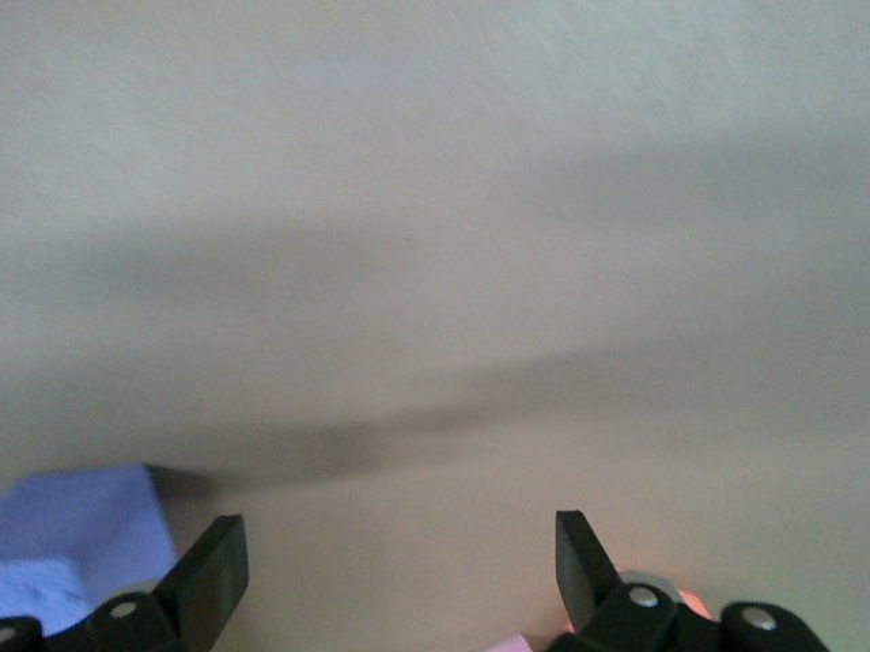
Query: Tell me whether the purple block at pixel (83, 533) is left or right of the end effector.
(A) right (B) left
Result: (B) left
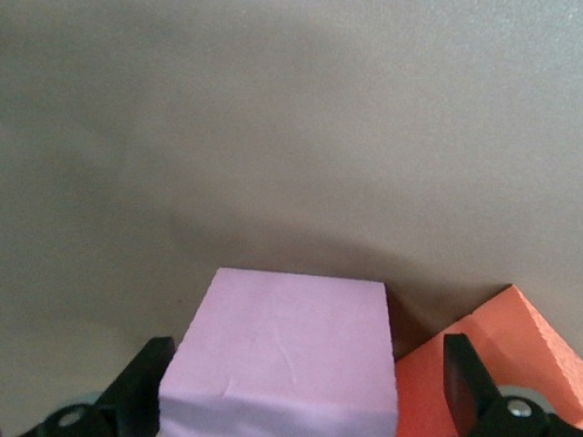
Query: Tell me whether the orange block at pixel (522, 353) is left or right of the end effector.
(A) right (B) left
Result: (A) right
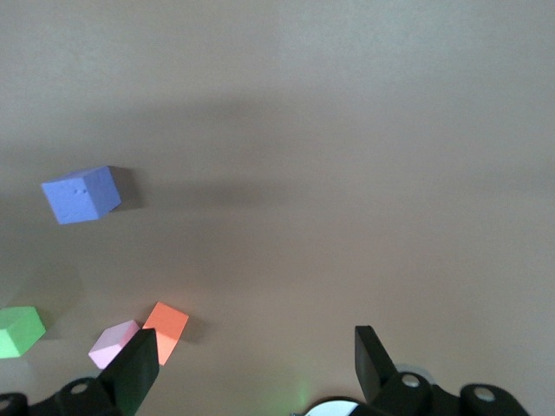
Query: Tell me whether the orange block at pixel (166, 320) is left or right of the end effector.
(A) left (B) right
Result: (A) left
